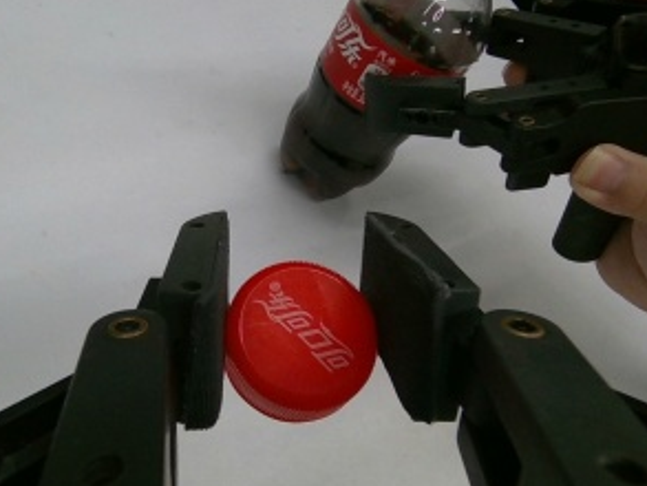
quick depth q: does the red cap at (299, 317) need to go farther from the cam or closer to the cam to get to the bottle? farther
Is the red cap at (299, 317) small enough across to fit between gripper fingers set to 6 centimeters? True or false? true
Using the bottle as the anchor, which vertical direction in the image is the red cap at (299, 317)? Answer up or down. down
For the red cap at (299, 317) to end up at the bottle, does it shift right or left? right
